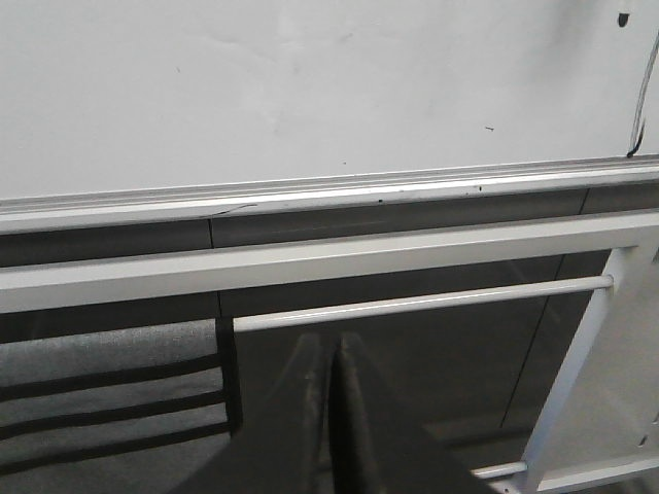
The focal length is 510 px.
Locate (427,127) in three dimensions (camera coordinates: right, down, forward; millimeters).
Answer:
(55, -56, 285)

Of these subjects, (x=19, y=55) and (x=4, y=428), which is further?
(x=4, y=428)

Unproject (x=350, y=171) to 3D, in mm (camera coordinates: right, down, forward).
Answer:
(12, -32, 292)

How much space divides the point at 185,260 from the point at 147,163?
0.070m

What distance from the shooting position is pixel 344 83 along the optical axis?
0.262 metres

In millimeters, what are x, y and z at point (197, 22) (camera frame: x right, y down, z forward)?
(-61, -93, 233)

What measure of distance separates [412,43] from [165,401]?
293 millimetres

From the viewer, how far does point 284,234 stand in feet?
1.040

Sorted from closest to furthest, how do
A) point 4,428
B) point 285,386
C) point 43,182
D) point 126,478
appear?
1. point 285,386
2. point 43,182
3. point 4,428
4. point 126,478

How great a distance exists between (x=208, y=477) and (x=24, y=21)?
231 millimetres

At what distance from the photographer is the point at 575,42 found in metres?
0.274

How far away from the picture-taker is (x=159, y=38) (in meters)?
0.234

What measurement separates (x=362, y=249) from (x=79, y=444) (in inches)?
10.13

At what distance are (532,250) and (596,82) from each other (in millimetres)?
114

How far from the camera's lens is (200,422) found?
1.277 ft

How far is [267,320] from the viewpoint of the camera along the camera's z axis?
353 millimetres

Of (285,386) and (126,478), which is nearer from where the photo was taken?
(285,386)

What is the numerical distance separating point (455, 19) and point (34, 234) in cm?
25.1

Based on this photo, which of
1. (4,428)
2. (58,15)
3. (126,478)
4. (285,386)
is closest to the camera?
(285,386)

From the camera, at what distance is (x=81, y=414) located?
360mm

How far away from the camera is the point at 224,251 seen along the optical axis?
1.040ft

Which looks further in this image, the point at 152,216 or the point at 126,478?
the point at 126,478

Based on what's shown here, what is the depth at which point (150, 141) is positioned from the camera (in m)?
0.262
